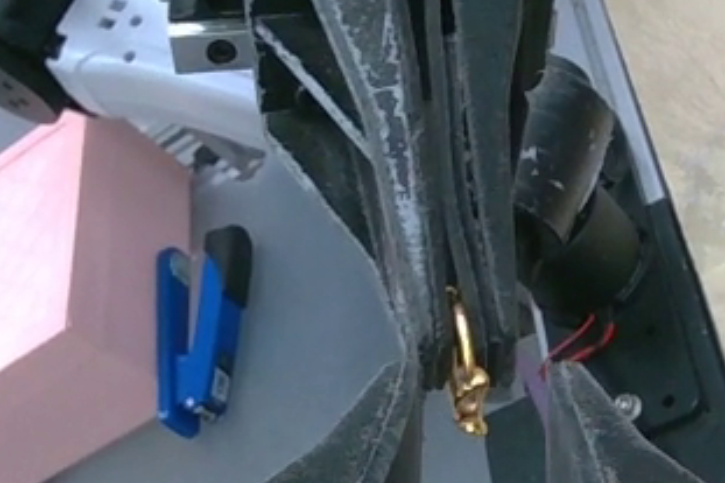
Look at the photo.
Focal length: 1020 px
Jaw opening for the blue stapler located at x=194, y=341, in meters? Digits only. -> 0.053
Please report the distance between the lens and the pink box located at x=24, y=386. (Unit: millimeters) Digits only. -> 631
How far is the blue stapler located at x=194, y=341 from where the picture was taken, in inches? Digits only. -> 25.8
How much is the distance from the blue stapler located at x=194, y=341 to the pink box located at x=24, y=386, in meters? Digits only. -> 0.106
